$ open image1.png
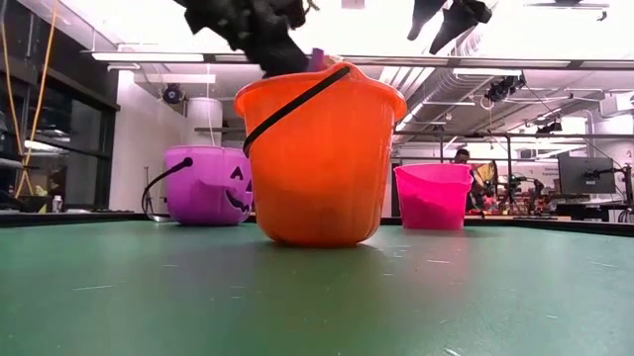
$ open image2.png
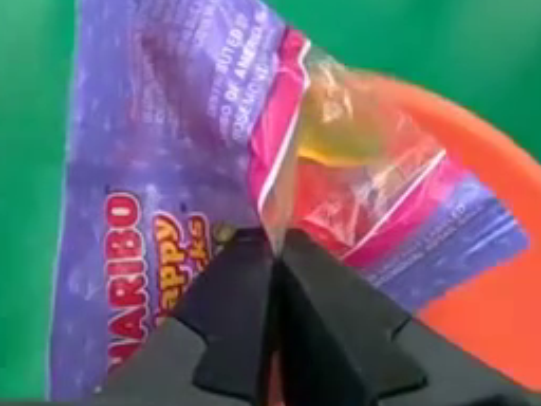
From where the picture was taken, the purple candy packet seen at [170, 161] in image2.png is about 10.3 cm away.
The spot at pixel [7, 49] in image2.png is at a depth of 34.9 cm.
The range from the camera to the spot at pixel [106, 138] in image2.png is 10.1 cm.
